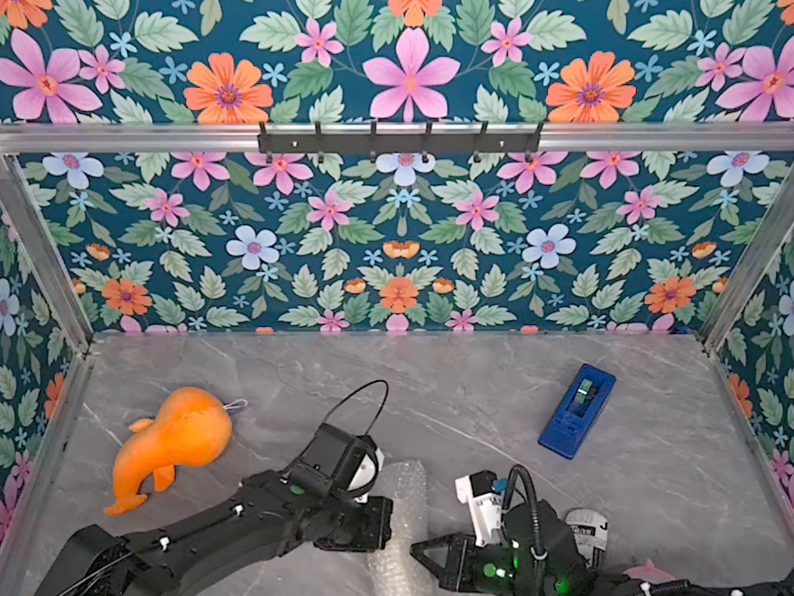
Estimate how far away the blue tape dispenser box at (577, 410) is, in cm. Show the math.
Opposite edges: (554, 452), (600, 367)
Real size ≈ 16.5 cm
Apparent size = √((600 − 554)² + (452 − 367)²) = 97 px
Focal length ≈ 660 px
Distance = focal length × real size / apparent size = 660 × 16.5 / 97 = 112.3 cm
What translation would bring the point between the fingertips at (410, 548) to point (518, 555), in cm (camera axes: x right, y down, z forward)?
10.2, -2.9, -16.1
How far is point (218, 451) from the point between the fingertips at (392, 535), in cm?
31.0
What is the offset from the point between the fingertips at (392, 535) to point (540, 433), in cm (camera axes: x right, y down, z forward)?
25.2, -13.0, 18.6
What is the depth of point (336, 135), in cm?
95.1
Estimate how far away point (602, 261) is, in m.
1.146
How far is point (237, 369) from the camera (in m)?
1.181
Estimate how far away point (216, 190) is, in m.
1.032
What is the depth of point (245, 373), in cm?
117.4
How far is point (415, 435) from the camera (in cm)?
110.3
